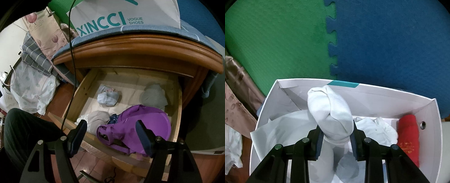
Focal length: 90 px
the rolled white underwear at [330, 111] or the red rolled garment at [408, 138] in front ... The rolled white underwear.
the spot at pixel [268, 50] or the spot at pixel [334, 112] in front ... The spot at pixel [334, 112].
the spot at pixel [288, 94] or the spot at pixel [399, 103] in front ... The spot at pixel [399, 103].
the spot at pixel [322, 125] or the spot at pixel [406, 141] in front ... The spot at pixel [322, 125].
camera range to the spot at pixel [375, 87] ... 11 cm.
